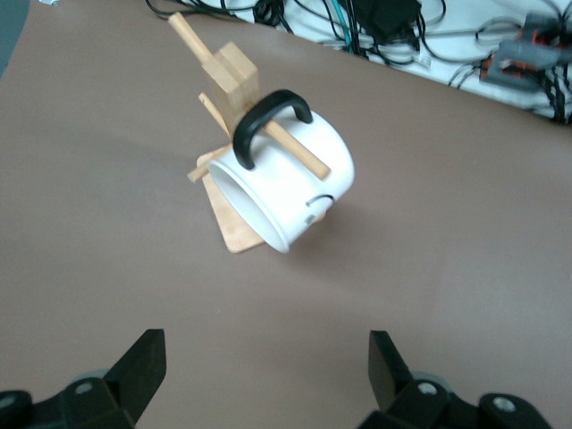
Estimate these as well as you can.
Let me know the depth of the surface at (x=138, y=189). Answer in inches. Return JSON. -> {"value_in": 21.5}
How much is the distance from the surface at (x=129, y=268) to the surface at (x=194, y=175), in inches? Return JSON. -> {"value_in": 11.5}
Please report the distance between the lens and the surface at (x=105, y=188). Answer in inches. Return JSON. -> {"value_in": 21.4}
What's the depth of the surface at (x=535, y=84) in this frame, in inches? Return JSON. -> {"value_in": 21.8}
What margin of depth does the surface at (x=129, y=268) have over the surface at (x=194, y=175), in inches? Return JSON. -> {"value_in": 8.5}
